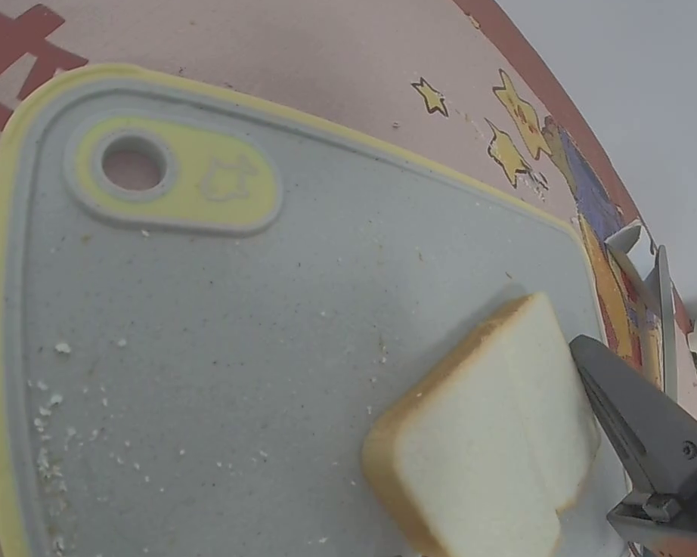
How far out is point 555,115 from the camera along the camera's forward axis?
29.4cm

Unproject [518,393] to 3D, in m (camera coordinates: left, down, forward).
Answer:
(-0.050, 0.033, 0.105)

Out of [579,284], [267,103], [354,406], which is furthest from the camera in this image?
[579,284]

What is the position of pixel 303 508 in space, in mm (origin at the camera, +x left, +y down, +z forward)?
(11, 47, 72)

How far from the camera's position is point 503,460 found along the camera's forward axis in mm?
92

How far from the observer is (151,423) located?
0.063 meters

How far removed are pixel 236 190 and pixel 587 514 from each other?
183 millimetres

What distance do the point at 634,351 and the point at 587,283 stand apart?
3.62 inches

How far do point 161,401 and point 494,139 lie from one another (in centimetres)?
19.0

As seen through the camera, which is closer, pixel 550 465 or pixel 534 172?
pixel 550 465

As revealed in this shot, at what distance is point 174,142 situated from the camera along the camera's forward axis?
87 millimetres

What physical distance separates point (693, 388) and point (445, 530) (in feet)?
1.713

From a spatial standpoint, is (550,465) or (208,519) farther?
(550,465)

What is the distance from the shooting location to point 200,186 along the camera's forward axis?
8.7 centimetres

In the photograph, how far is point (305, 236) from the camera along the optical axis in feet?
0.323

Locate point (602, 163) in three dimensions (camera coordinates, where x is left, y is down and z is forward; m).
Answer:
(-0.252, -0.129, 0.352)

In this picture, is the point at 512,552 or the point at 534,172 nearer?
the point at 512,552

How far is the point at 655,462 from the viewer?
0.108 meters

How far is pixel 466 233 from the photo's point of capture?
142 millimetres

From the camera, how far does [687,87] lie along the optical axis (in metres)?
0.293

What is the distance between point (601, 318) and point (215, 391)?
0.703 ft

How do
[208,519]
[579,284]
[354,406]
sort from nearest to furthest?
[208,519], [354,406], [579,284]

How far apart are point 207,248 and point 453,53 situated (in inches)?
7.50
